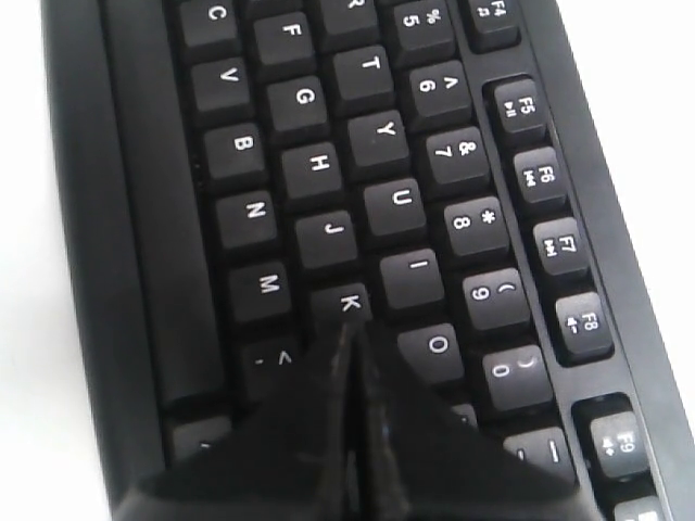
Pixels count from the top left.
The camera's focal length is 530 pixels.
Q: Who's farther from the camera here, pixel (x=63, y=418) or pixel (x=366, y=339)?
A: pixel (x=63, y=418)
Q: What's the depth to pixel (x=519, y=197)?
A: 136 millimetres
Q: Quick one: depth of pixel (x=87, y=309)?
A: 139 millimetres
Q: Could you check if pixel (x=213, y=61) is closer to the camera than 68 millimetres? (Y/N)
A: N
